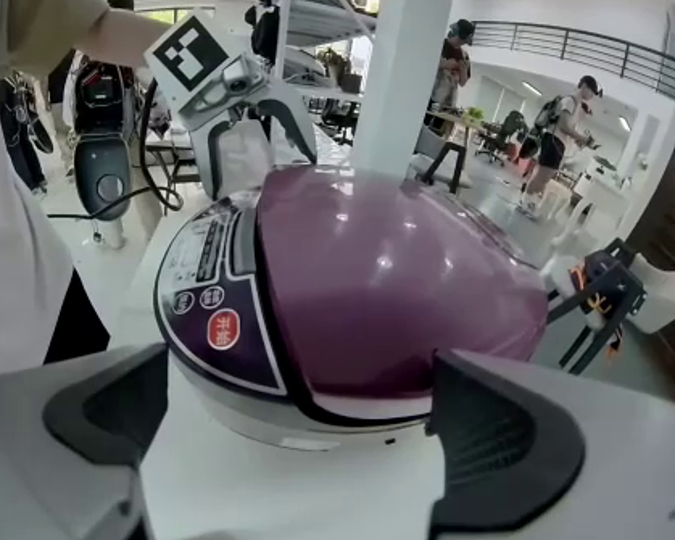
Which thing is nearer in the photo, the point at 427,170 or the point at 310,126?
the point at 310,126

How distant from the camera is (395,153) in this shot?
111.9 cm

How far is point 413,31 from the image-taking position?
713 mm

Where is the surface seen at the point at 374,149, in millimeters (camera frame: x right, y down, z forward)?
(189, -564, 1064)

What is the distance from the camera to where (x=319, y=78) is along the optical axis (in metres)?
1.34

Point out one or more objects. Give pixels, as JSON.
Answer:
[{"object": "cooker", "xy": [385, 278]}, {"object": "white pillar", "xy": [409, 2]}]

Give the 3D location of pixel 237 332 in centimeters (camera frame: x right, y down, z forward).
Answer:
(-5.2, 3.5, 12.2)

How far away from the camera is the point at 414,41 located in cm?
74.6

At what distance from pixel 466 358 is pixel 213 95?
0.28 meters

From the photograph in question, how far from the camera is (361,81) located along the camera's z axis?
3.944 ft

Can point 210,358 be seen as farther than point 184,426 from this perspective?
No

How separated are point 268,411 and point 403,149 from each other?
1256mm

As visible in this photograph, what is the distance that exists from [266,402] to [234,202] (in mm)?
180

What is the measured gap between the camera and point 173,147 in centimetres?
112.6

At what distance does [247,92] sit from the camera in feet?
0.63

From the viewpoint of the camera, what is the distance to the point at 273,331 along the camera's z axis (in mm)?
124

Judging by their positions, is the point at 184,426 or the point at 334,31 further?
the point at 334,31

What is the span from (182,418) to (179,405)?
0.02m
